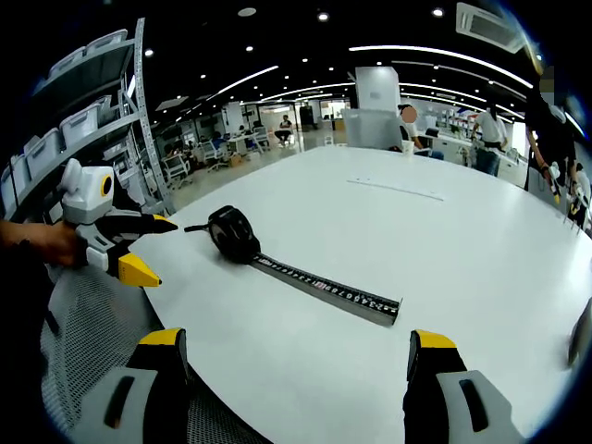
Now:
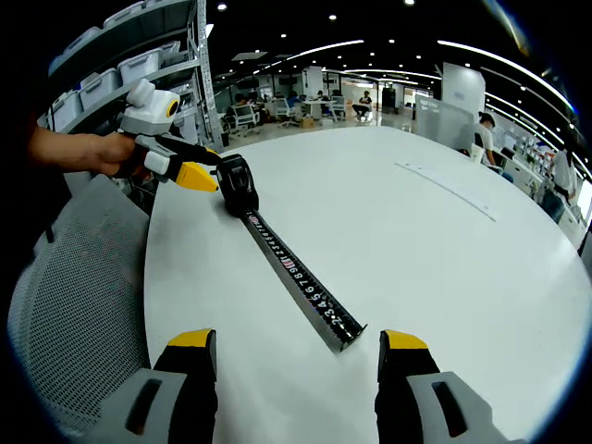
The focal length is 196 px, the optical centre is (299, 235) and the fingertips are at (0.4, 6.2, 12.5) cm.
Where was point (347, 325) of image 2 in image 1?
[389, 305]
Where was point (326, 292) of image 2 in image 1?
[363, 292]
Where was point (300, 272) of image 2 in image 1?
[334, 287]
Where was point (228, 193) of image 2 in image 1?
[230, 244]
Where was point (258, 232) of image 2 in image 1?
[276, 271]
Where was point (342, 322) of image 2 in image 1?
[384, 305]
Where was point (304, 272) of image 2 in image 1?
[337, 286]
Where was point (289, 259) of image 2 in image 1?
[319, 282]
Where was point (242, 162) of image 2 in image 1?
[237, 212]
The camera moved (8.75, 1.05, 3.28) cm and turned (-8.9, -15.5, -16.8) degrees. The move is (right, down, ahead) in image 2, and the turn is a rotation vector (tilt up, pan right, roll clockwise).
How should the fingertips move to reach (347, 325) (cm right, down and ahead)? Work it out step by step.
In image 1: (389, 305)
Lens distortion: too large to triangulate
Estimated depth ≈ 14.3 cm
Right of the camera ≈ 3.9 cm
Down from the camera ≈ 7.3 cm
Offset = (right, down, depth) - fingertips = (3.9, 7.3, 14.3) - (0.4, 6.2, 12.5) = (3.5, 1.1, 1.8) cm
Would the fingertips close on that exact spot? no
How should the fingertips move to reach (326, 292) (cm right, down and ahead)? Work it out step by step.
In image 1: (363, 292)
Lens distortion: small
Corrected for the turn = (363, 292) rotated by (8.9, 15.5, 16.8) degrees = (406, 291)
Parallax in x = 406 - 326 = 80 px
Pixels from centre = 406 - 299 = 107 px
Depth = (focal length × move right - pixels from centre × move ahead) / parallax = (196 × 8.75 - 107 × 3.28) / 80 = (1715 - 350.96) / 80 = 1364.04 / 80 = 17.1 cm
Right of the camera ≈ 2.5 cm
Down from the camera ≈ 5.2 cm
Offset = (right, down, depth) - fingertips = (2.5, 5.2, 17.1) - (0.4, 6.2, 12.5) = (2.1, -1.0, 4.6) cm
Would the fingertips close on that exact spot? no
